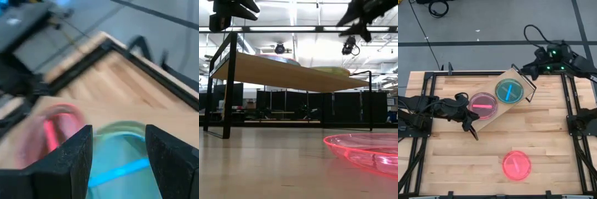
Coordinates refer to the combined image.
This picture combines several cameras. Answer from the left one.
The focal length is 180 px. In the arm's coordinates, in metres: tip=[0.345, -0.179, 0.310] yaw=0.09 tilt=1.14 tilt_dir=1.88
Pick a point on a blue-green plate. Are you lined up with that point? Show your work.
Blue-green plate: at (119, 160)
Where the gripper would land if lowered vertically: (169, 196)
Offset right in the picture ≈ -0.062 m
Offset up in the picture ≈ 0.058 m
Picture right, in the arm's axes = (cos(yaw), sin(yaw)) = (cos(0.09), sin(0.09)) = (0.996, 0.090)
Picture up, in the arm's axes = (-sin(yaw), cos(yaw)) = (-0.090, 0.996)
Move = offset right · picture right + offset up · picture up = -0.062 · (0.996, 0.090) + 0.058 · (-0.090, 0.996) = (-0.067, 0.052) m
New position = tip + move = (0.345, -0.179) + (-0.067, 0.052) = (0.278, -0.127) m
Distance to move = √((-0.067)² + 0.052²) = 0.085 m
Lined up (within 0.02 m)? 0.085 ≥ 0.02, so no
